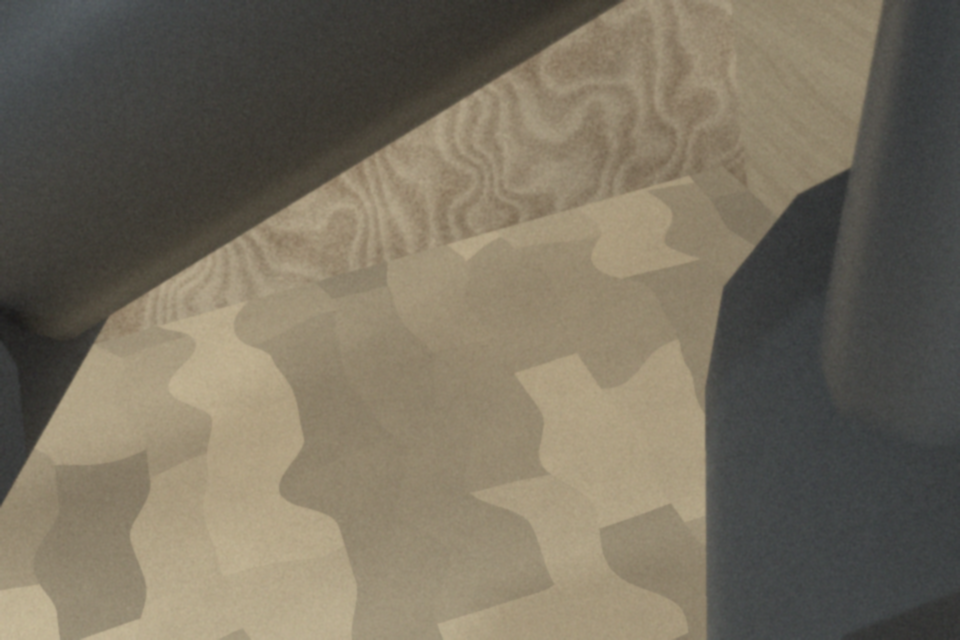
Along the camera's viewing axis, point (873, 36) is 265.5 cm out.
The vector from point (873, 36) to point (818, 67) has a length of 13.8 cm.
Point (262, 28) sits 23.6 cm from the camera.
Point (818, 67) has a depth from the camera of 258.8 cm.
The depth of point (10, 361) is 31.7 cm.
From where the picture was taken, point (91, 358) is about 74.8 cm away.
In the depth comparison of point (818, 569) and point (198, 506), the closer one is point (818, 569).
